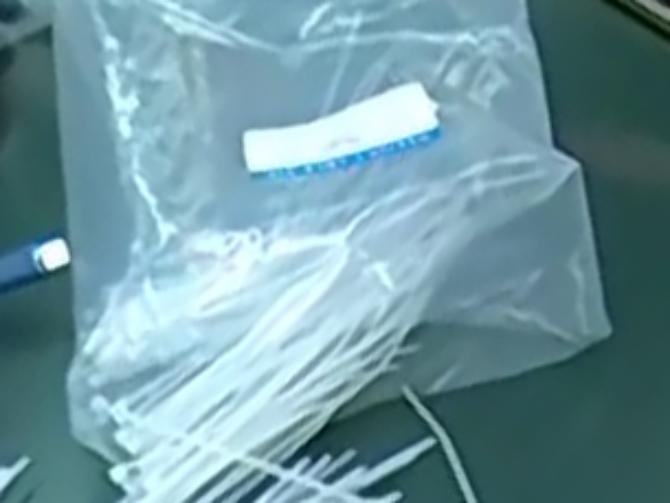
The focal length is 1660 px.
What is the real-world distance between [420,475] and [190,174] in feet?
0.385

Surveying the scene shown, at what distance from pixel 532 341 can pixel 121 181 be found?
0.135 metres

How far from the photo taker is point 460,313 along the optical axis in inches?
19.14

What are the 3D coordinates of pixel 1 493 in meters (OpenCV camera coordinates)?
(-0.093, 0.067, 0.469)

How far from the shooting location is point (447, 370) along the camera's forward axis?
0.491 meters

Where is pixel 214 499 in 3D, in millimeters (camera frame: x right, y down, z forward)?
(-33, 68, 457)

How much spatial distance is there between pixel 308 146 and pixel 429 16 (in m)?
0.114

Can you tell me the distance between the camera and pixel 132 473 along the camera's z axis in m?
0.463

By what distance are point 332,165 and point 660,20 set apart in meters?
0.166

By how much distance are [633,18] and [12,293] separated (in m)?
0.252

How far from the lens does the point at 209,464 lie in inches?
18.26

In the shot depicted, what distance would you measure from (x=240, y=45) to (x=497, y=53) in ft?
0.306

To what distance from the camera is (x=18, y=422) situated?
484 mm

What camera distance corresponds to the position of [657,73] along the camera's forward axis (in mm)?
592

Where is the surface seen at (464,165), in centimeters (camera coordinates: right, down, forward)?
(3.8, -2.5, 49.0)

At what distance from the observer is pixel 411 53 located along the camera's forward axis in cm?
59.3

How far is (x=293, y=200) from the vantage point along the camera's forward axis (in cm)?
49.7

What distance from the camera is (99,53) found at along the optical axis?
56.8 cm
